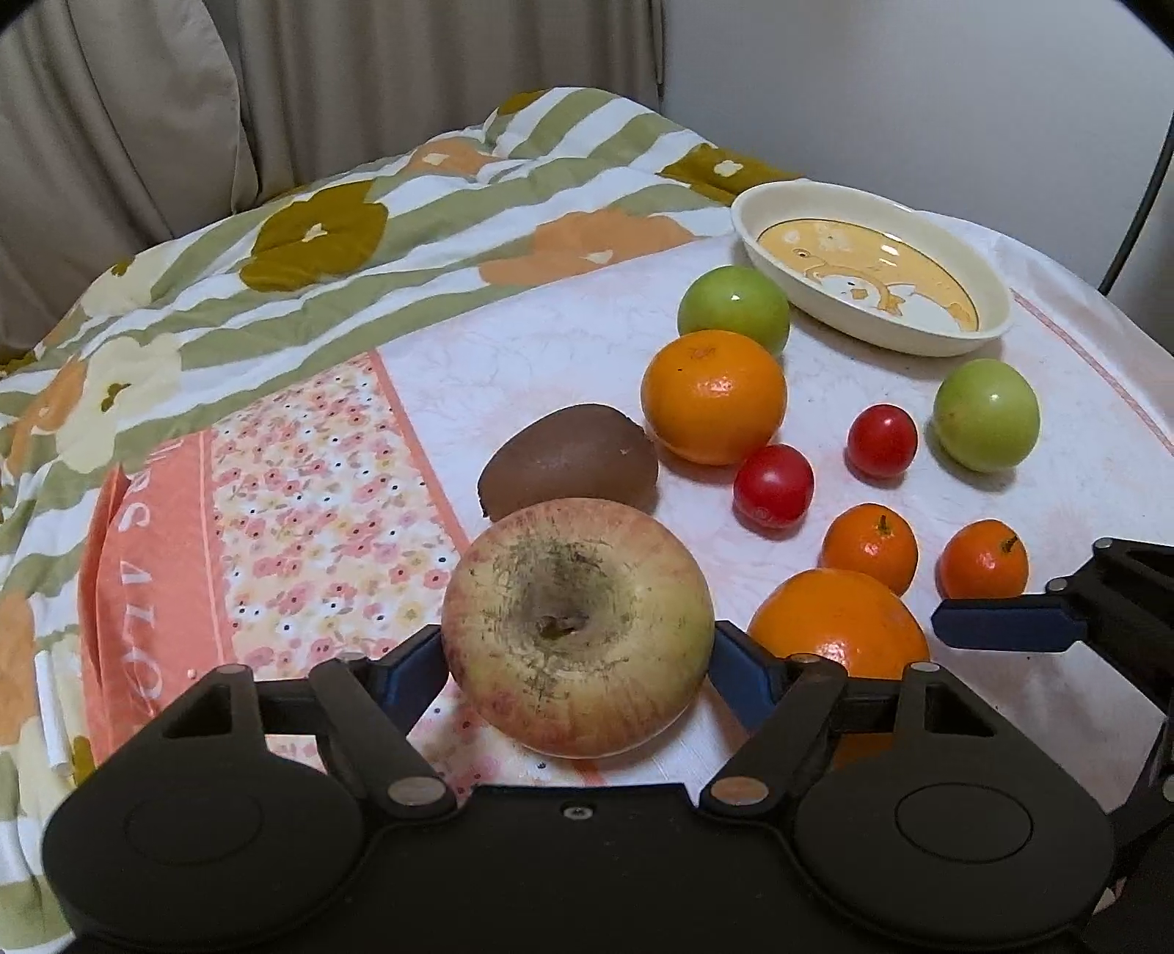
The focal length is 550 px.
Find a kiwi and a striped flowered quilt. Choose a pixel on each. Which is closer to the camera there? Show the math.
Kiwi: pixel (569, 459), depth ≈ 18.7 cm
Striped flowered quilt: pixel (309, 243), depth ≈ 71.0 cm
Compare the depths: 18.7 < 71.0
Answer: kiwi
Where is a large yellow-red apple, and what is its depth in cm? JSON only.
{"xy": [578, 624], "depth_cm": 12.4}
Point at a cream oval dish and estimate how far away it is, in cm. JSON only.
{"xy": [984, 335], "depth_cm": 22.5}
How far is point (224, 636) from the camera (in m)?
0.185
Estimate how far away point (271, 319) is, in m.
0.625
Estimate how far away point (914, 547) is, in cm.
16.9
